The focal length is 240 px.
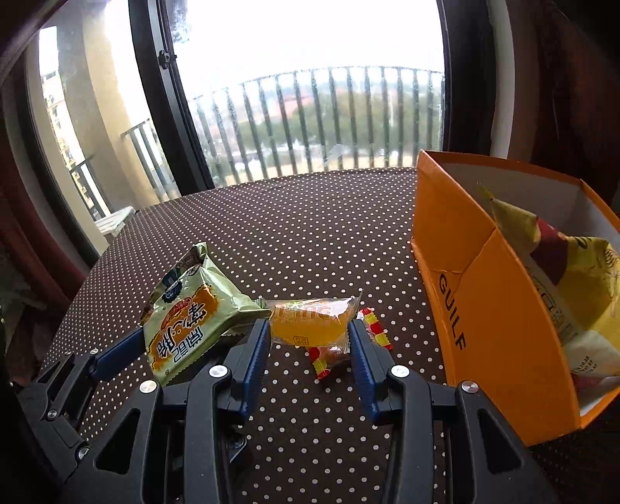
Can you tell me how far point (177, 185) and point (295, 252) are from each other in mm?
510

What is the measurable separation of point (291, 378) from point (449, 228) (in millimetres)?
164

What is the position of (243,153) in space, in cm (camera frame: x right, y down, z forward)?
(-18.4, -31.6, 60.1)

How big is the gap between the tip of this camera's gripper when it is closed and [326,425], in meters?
0.075

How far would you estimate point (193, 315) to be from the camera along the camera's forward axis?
127mm

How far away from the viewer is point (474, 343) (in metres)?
0.122

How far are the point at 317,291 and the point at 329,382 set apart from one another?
0.298ft

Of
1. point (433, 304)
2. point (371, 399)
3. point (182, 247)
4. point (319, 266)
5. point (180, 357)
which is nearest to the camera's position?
point (371, 399)

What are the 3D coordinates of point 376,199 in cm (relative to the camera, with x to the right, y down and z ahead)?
(9.7, -9.7, 33.0)

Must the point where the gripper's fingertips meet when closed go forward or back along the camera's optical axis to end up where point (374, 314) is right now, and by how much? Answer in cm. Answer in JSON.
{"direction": "forward", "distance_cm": 7.2}

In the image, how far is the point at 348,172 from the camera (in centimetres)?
40.5

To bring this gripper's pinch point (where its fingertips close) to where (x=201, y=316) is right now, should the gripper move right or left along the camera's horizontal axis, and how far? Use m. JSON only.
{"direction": "left", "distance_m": 0.061}

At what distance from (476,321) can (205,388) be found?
14.9 centimetres

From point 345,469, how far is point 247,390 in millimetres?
113

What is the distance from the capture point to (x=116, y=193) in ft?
5.594

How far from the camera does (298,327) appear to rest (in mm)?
120

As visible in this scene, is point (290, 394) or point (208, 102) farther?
point (208, 102)

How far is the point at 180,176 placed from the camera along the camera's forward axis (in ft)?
1.823

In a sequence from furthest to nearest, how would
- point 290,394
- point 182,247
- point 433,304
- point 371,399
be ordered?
point 182,247 > point 433,304 > point 290,394 > point 371,399

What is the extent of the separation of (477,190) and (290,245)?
223 millimetres

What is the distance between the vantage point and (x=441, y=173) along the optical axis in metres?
0.154

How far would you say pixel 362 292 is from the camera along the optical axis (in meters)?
0.220

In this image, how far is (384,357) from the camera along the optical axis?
0.278 feet

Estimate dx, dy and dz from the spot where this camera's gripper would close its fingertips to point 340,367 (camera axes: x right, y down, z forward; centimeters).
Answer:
(2.3, 4.1, 4.3)

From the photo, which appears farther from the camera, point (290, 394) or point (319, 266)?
point (319, 266)

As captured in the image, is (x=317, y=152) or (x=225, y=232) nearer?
(x=225, y=232)

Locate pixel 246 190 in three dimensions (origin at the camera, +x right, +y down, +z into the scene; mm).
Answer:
(-115, -140, 414)
